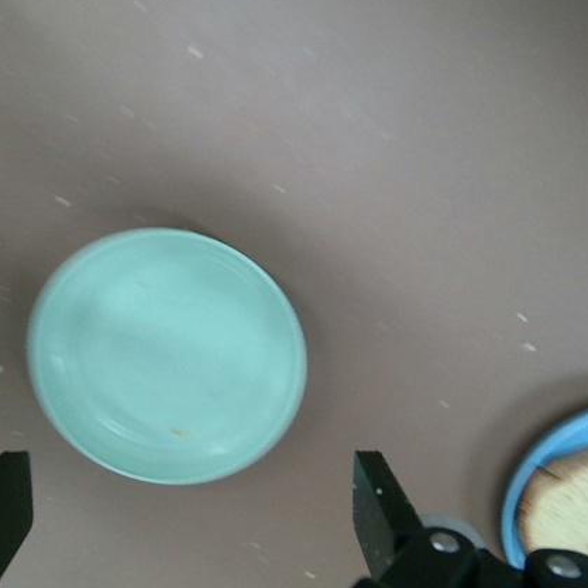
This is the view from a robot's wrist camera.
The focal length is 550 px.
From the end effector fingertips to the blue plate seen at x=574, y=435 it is 38.1 cm.
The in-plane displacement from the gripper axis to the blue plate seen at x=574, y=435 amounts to 27.6 cm to the right and 9.7 cm down.
